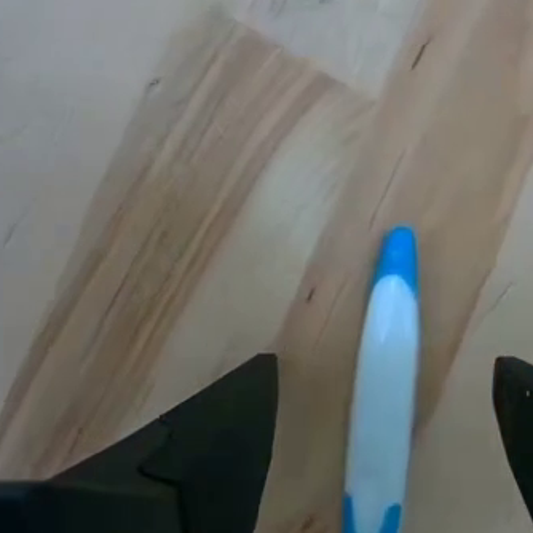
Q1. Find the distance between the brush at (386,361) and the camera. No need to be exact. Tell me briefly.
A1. Depth: 12 cm.

